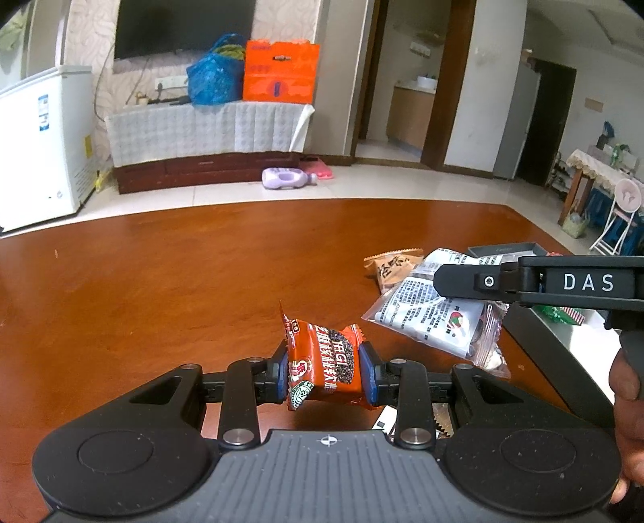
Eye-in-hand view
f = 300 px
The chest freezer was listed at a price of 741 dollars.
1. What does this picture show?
A black gripper holds a small snack packet over a brown wooden table with other packets and a box on it, in a home with a television and a white freezer in the background.
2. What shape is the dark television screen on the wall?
The television screen is rectangular.
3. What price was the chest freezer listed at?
741 dollars
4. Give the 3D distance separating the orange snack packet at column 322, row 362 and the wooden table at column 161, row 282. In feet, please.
0.8 feet
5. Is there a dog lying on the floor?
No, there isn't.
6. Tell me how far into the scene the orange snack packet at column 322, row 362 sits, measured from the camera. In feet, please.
0.4 feet
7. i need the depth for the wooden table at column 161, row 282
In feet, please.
0.9 feet
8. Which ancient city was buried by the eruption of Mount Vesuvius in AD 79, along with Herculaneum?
Pompeii was buried by the eruption.
